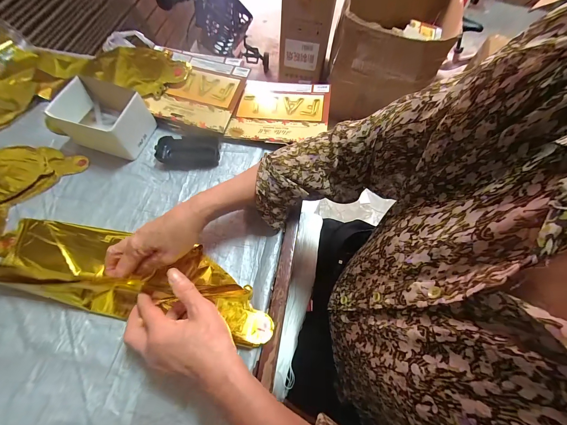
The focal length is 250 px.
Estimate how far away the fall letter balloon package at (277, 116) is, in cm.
49.2
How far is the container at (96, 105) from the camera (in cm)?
43.9
